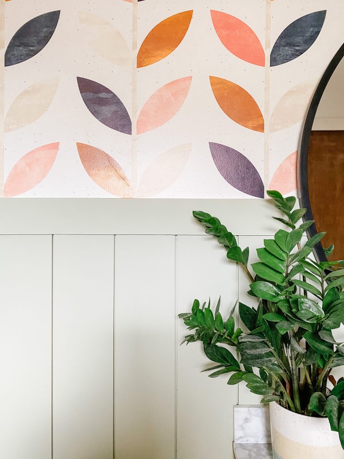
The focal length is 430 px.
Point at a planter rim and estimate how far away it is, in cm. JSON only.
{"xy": [300, 414], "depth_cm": 91.7}
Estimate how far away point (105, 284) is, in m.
1.114
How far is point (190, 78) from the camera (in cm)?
110.8
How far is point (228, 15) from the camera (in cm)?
110.2
